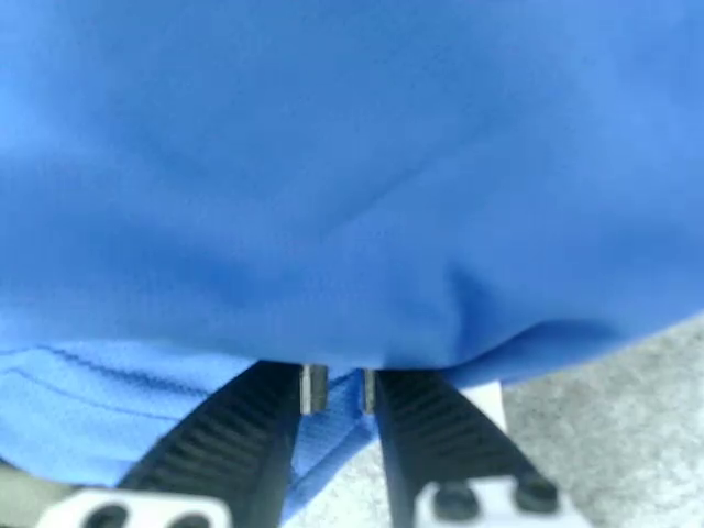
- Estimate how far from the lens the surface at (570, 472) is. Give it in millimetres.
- 145 millimetres
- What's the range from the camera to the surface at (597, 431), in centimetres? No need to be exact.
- 14 centimetres
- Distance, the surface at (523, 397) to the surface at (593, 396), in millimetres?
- 19 millimetres
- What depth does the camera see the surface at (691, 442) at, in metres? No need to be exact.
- 0.14 metres
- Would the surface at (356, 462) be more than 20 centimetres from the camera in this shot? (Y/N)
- N
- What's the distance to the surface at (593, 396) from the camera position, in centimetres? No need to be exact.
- 13 centimetres
